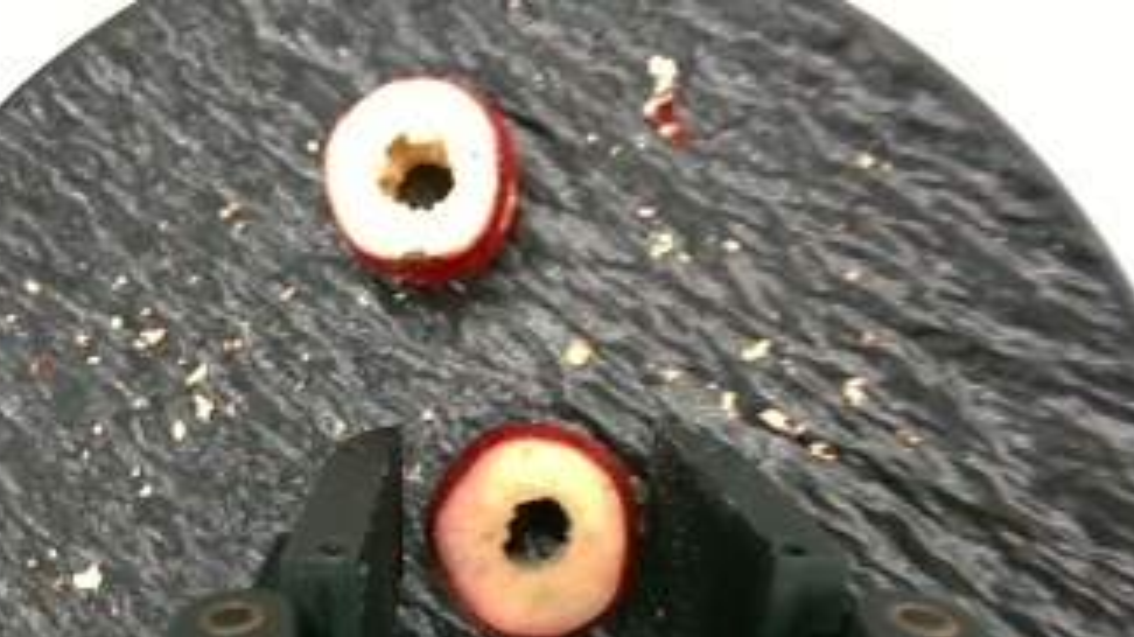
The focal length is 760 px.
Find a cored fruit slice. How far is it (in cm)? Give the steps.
Location: (533, 533)
Edge pixels: (461, 455), (609, 604)
Apparent span = √((609 − 461)² + (604 − 455)²) = 210 px
Physical span ≈ 2.8 cm
Distance from the camera = focal length × physical span / apparent span = 760 × 2.8 / 210 = 10.1 cm
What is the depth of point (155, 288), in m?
0.13
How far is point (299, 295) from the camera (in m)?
0.13
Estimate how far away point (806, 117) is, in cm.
11.2
